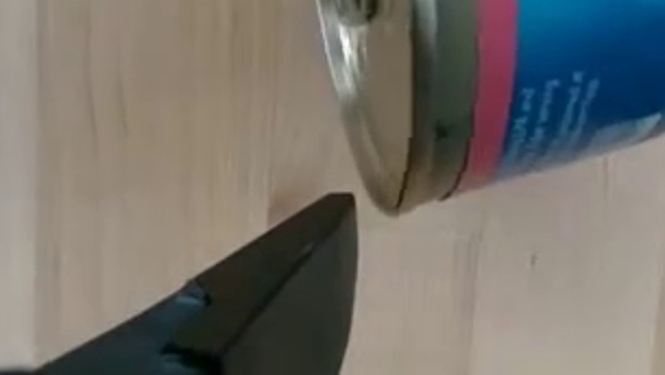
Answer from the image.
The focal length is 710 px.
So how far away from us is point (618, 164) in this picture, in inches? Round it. 6 inches
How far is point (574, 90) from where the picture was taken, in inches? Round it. 3 inches
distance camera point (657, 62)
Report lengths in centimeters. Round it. 8 centimeters
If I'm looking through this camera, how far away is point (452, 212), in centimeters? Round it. 16 centimeters
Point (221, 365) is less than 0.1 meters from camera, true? Yes
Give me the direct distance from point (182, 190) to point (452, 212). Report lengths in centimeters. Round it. 6 centimeters
